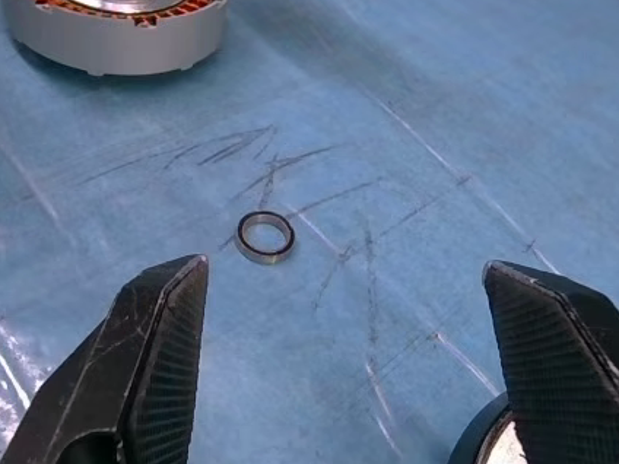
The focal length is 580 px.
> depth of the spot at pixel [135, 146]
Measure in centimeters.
20.7 centimeters
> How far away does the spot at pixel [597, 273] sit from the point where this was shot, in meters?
0.227 meters
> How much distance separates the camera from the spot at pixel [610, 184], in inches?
10.4 inches
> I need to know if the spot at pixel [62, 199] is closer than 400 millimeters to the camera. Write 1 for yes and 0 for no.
1
